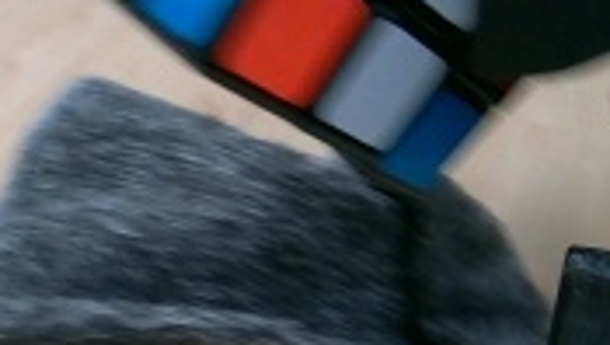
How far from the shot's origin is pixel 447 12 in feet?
0.347

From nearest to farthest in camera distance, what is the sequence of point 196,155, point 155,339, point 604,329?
point 604,329 < point 155,339 < point 196,155

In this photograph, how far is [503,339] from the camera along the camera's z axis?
208 millimetres

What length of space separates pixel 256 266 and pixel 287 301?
0.040ft

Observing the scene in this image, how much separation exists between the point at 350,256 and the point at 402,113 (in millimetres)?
83

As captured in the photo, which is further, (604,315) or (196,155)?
(196,155)

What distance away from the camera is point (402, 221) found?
0.195 metres

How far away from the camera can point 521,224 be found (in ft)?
0.946

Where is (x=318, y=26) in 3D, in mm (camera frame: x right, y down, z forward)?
(1, -17, 97)

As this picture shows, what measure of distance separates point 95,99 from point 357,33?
0.123 meters

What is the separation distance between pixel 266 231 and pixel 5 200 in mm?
73

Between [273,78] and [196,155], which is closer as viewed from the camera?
[273,78]

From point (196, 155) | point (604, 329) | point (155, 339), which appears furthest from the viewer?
point (196, 155)

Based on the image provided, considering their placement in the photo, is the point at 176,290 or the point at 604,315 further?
the point at 176,290

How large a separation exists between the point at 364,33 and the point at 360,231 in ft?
0.311

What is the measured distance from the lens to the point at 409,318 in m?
0.199

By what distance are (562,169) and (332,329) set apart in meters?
0.168

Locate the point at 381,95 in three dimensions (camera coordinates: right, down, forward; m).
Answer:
(0.009, -0.010, 0.108)

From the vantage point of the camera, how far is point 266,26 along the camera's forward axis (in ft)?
0.308

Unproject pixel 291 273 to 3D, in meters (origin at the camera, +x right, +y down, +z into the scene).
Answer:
(-0.004, 0.024, 0.184)

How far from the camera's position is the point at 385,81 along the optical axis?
4.21 inches

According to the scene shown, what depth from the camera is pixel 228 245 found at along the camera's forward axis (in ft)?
0.582

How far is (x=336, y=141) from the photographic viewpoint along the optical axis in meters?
0.109
